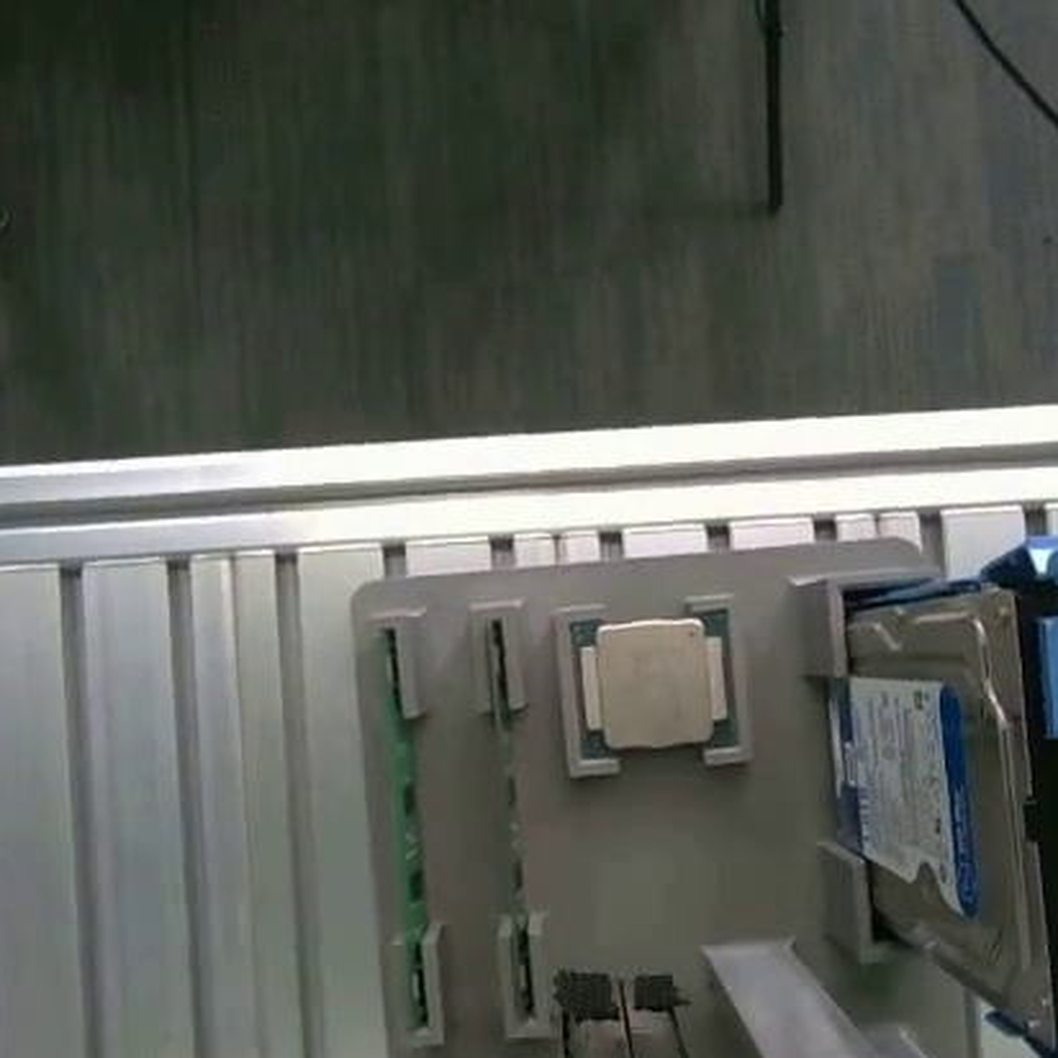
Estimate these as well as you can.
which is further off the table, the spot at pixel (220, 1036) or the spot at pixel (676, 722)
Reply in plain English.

Of the spot at pixel (220, 1036) and the spot at pixel (676, 722), the spot at pixel (676, 722) is higher.

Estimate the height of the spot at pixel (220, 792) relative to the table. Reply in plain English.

Measured up from the table, the spot at pixel (220, 792) is at 0 millimetres.

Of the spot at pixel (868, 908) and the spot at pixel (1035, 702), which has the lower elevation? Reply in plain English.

The one that's lower is the spot at pixel (868, 908).

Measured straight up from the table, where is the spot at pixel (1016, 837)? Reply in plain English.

Measured up from the table, the spot at pixel (1016, 837) is at 148 millimetres.

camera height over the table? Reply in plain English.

The lens's height over the table is 372 millimetres.

